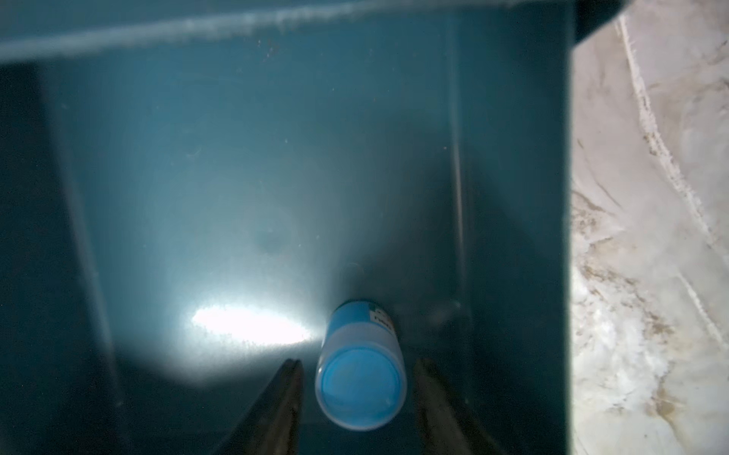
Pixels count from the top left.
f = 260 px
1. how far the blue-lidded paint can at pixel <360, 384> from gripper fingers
0.005 m
